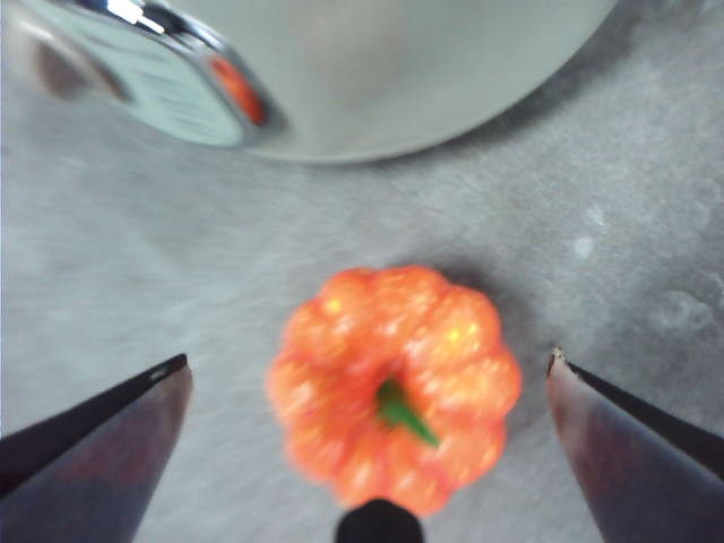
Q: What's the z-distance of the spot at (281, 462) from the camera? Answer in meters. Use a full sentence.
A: The camera sees the spot at (281, 462) at a depth of 0.208 meters.
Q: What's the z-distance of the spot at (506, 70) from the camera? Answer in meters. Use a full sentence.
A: The camera sees the spot at (506, 70) at a depth of 0.166 meters.
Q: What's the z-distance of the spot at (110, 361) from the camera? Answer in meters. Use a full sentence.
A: The camera sees the spot at (110, 361) at a depth of 0.225 meters.
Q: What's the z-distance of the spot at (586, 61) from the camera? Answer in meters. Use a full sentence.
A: The camera sees the spot at (586, 61) at a depth of 0.223 meters.
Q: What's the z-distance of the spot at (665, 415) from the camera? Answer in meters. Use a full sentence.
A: The camera sees the spot at (665, 415) at a depth of 0.100 meters.
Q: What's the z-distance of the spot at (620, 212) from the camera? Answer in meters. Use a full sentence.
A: The camera sees the spot at (620, 212) at a depth of 0.209 meters.
